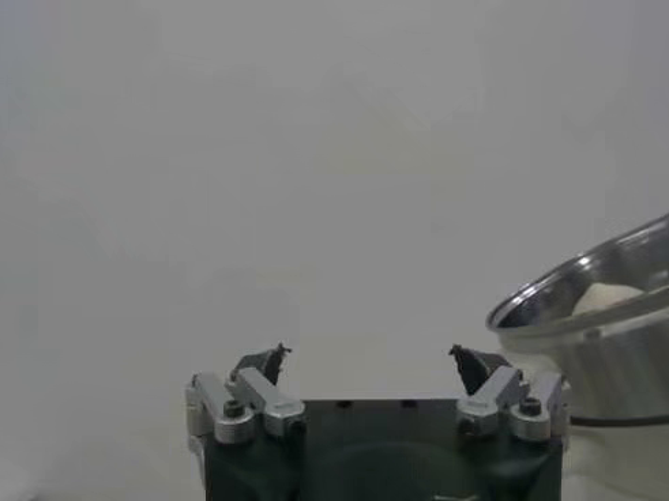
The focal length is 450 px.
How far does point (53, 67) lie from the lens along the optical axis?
0.623 metres

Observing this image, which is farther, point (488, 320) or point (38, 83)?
point (38, 83)

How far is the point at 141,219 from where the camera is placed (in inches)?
24.21

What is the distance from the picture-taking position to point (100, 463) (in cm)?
57.9

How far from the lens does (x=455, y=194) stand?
27.19 inches

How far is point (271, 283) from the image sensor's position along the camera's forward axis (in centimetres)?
62.9

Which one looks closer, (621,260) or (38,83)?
(621,260)

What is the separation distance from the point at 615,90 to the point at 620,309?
66.6 cm

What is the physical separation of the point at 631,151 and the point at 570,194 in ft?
0.466

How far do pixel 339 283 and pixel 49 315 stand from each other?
1.267ft

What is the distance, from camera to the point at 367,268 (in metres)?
0.652

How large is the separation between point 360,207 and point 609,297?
1.137 feet

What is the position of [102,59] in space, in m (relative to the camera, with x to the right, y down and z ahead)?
(-0.323, -0.266, 0.633)

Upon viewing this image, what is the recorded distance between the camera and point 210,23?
0.660 meters

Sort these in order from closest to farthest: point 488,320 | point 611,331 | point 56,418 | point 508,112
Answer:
point 611,331, point 488,320, point 56,418, point 508,112

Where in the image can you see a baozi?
[609, 296]

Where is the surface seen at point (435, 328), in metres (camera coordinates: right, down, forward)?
(0.148, 0.115, 0.656)

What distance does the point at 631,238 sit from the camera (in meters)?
0.461
